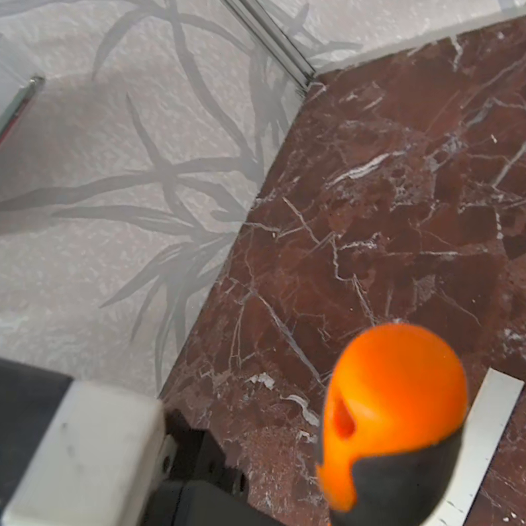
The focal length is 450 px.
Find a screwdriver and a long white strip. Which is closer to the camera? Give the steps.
Screwdriver: at (394, 413), depth ≈ 6.4 cm
Long white strip: at (500, 387), depth ≈ 35.1 cm
Compare the depths: 6.4 < 35.1
Closer: screwdriver
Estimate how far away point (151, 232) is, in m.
0.730
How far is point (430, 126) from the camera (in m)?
0.531
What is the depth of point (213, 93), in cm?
75.7
